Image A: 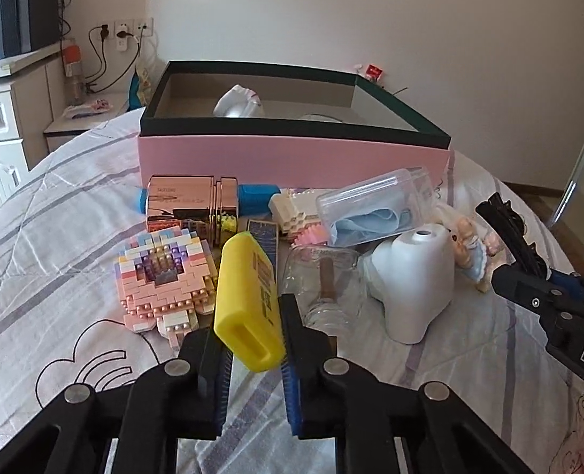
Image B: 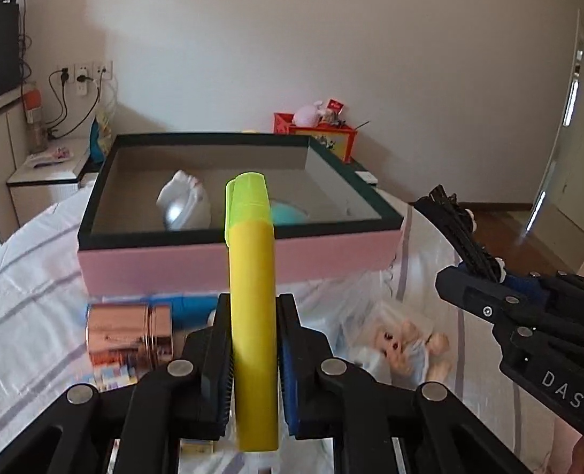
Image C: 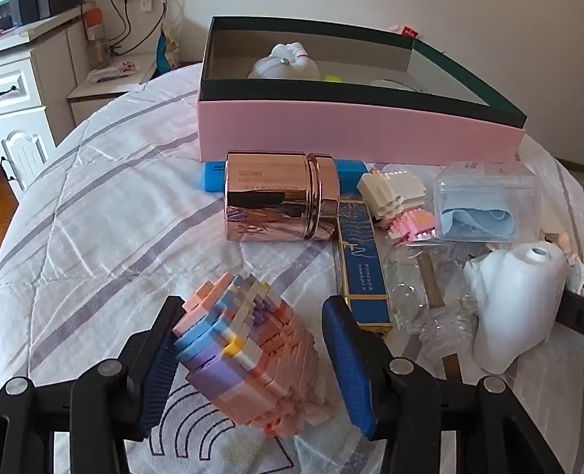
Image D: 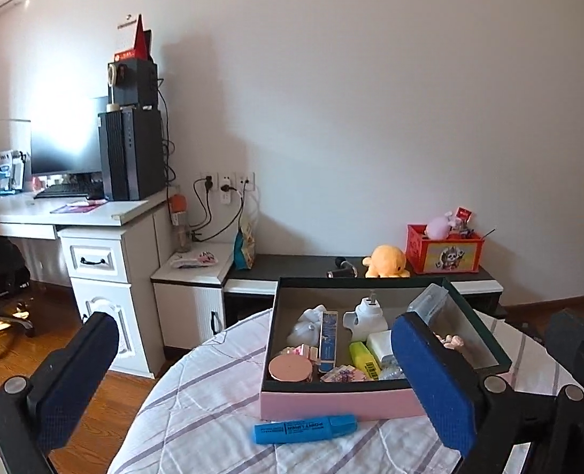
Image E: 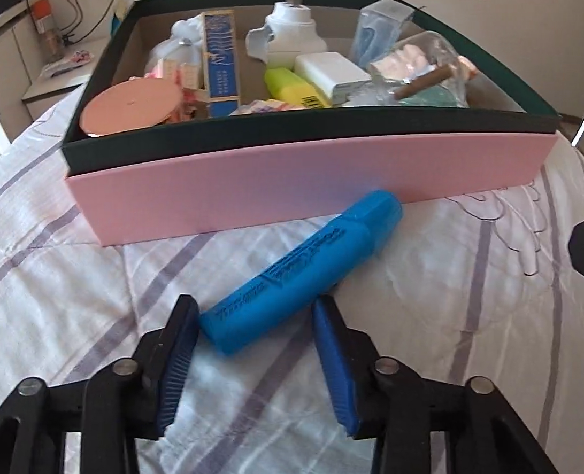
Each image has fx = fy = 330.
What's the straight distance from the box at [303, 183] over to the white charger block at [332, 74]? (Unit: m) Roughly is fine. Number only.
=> 0.11
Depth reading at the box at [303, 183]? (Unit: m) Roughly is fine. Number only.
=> 0.14
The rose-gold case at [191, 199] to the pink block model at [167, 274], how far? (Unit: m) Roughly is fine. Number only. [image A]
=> 0.05
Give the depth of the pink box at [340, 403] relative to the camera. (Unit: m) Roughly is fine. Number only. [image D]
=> 0.30
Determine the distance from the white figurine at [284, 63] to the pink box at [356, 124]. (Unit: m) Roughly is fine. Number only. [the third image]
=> 0.09
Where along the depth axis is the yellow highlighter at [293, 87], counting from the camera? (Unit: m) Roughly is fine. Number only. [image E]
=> 0.19
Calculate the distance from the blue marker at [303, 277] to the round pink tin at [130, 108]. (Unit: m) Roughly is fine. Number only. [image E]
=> 0.09
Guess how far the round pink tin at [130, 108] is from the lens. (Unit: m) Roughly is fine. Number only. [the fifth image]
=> 0.11
